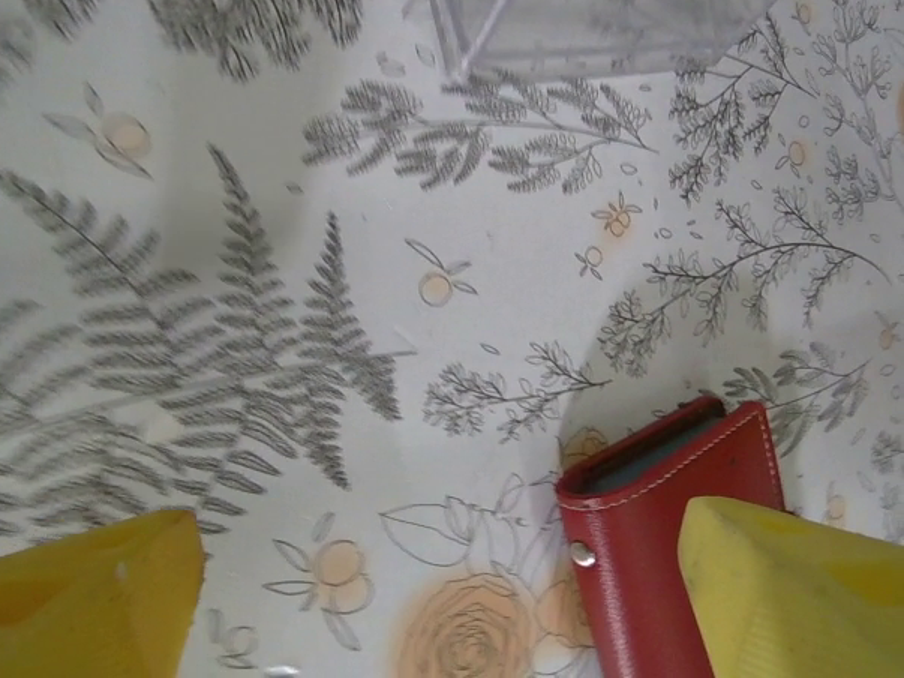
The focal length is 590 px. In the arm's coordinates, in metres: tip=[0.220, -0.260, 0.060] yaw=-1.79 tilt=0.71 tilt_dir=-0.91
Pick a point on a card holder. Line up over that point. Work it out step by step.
Card holder: at (622, 498)
Spot straight below the gripper: (347, 485)
Offset right in the picture ≈ 0.063 m
Offset up in the picture ≈ -0.006 m
Picture right, in the arm's axes = (cos(yaw), sin(yaw)) = (cos(-1.79), sin(-1.79)) = (-0.217, -0.976)
Picture up, in the arm's axes = (-sin(yaw), cos(yaw)) = (0.976, -0.217)
Move = offset right · picture right + offset up · picture up = 0.063 · (-0.217, -0.976) + (-0.006) · (0.976, -0.217) = (-0.020, -0.060) m
Goal = tip + move = (0.220, -0.260) + (-0.020, -0.060) = (0.200, -0.320) m
Length of the move = √((-0.020)² + (-0.060)²) = 0.063 m
Lined up already (within 0.02 m)? 0.063 ≥ 0.02, so no
